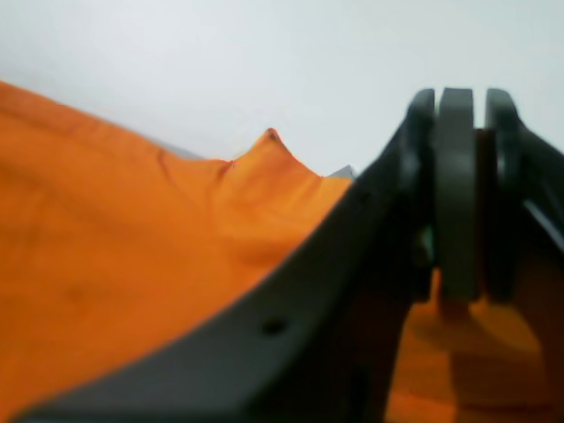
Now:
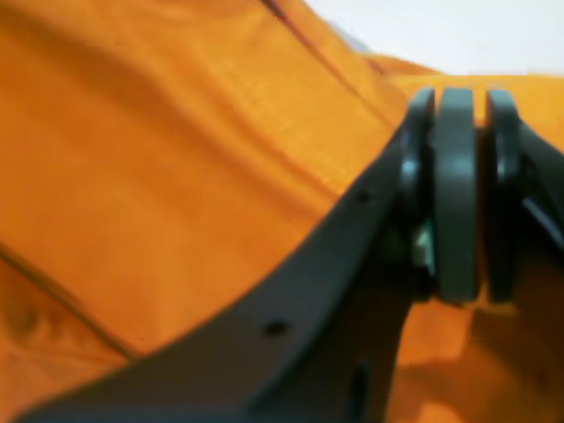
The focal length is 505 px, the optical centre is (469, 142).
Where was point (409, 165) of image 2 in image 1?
on the gripper
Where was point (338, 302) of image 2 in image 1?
on the gripper
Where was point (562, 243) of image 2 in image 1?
on the gripper
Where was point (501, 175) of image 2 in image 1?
on the gripper
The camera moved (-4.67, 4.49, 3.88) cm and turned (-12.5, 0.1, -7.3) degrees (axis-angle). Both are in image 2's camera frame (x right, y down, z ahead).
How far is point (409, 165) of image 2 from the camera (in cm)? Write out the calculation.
In image 1: it moves with the camera, so can't triangulate
Depth by eye ≈ 9.2 cm
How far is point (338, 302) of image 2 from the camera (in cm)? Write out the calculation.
In image 1: it moves with the camera, so can't triangulate
Depth by eye ≈ 6.2 cm
